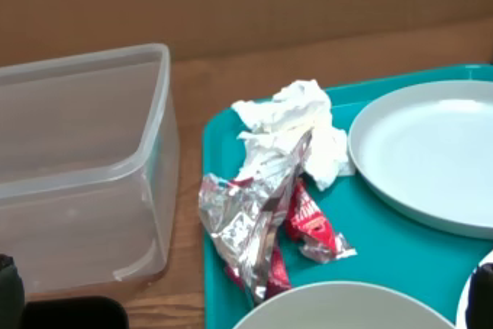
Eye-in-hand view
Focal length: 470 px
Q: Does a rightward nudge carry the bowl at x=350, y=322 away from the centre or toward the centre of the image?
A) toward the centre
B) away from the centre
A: B)
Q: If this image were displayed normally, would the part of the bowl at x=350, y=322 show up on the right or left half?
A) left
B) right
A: B)
